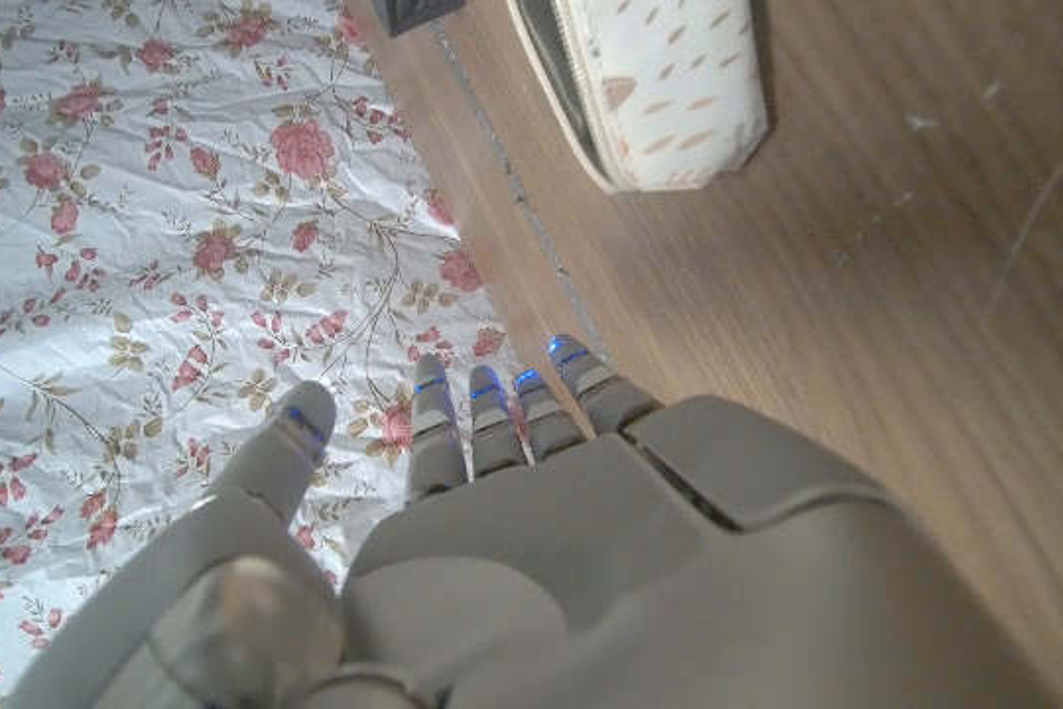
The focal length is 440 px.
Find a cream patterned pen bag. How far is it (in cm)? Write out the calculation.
Pixel: (646, 62)
Opposite edges: (550, 95), (762, 95)
Span in pixels = 762 - 550 = 212 px
Physical span ~ 6.5 cm
Depth = focal length * physical span / span in pixels = 440 * 6.5 / 212 = 13.5 cm
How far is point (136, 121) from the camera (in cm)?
59.4
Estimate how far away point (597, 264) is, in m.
0.27
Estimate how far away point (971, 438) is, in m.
0.12
